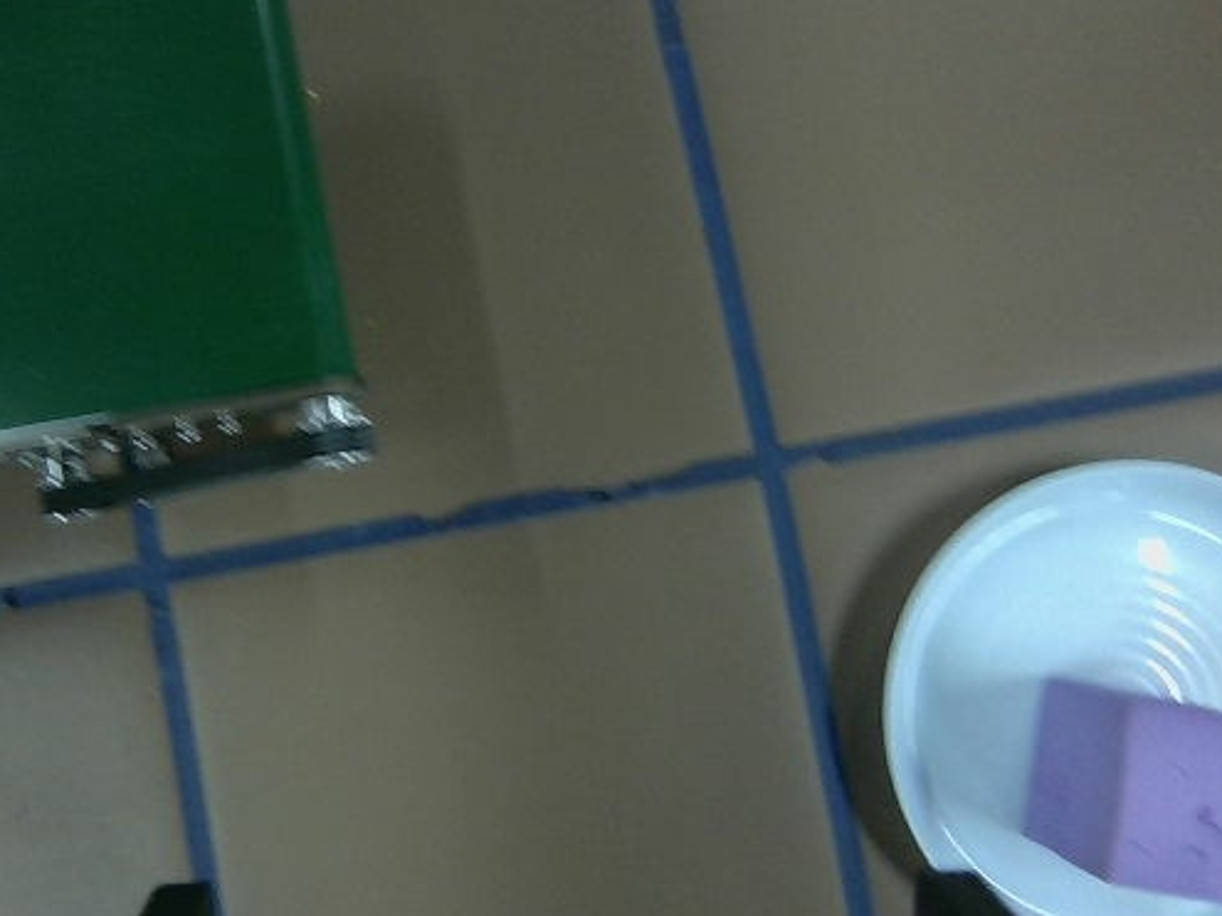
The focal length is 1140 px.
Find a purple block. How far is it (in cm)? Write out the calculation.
Pixel: (1144, 783)
Edge pixels: (1132, 886), (1168, 702)
Apparent span = √((1168 - 1132)² + (886 - 702)²) = 187 px
True span ≈ 6.2 cm
Distance = focal length · true span / apparent span = 1140 · 6.2 / 187 = 37.8 cm
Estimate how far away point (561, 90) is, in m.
0.447
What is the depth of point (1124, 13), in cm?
44.3
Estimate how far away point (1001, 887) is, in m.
0.425
